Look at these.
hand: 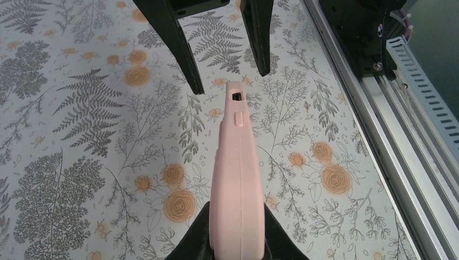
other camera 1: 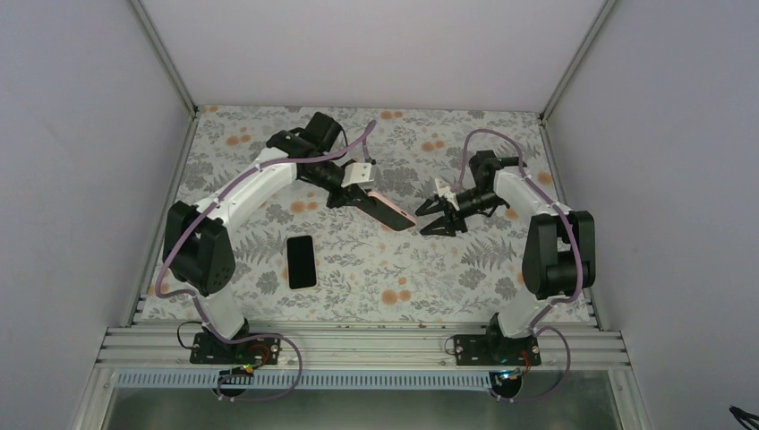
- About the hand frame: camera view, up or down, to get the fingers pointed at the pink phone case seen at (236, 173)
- Up
